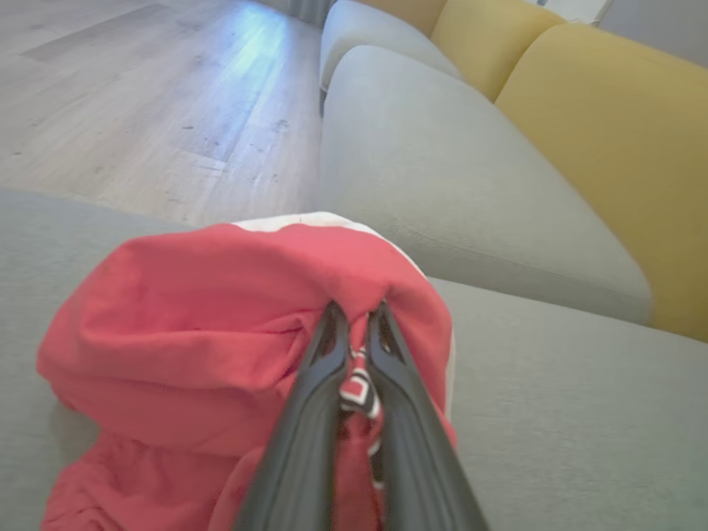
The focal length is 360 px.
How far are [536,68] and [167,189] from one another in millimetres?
1221

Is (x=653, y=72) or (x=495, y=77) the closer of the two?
(x=653, y=72)

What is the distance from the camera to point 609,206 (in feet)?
2.65

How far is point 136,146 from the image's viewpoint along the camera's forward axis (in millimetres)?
968

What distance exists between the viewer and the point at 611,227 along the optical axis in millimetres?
787

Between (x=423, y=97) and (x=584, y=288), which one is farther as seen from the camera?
(x=423, y=97)

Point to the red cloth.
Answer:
(199, 324)

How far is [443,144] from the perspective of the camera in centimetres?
68.2

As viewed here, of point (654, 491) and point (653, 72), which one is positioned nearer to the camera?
point (654, 491)

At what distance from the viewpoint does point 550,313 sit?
376 mm

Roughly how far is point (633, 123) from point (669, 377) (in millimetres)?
713

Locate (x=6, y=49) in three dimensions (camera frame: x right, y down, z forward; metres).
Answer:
(-1.102, -0.687, 1.101)

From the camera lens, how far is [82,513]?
126 millimetres

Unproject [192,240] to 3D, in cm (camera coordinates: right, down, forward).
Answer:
(-4.9, -0.8, 10.9)

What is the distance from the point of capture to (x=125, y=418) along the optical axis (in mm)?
122

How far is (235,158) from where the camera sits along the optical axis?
43.16 inches

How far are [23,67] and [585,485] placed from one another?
1.61m

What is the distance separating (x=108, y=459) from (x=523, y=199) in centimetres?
64.1
